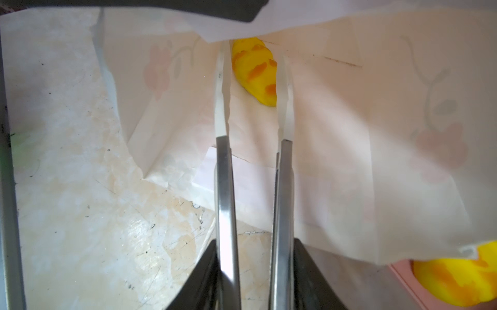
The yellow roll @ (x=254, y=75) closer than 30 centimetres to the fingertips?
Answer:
yes
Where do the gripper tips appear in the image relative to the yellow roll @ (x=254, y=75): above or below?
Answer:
below
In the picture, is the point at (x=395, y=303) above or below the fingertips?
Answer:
below
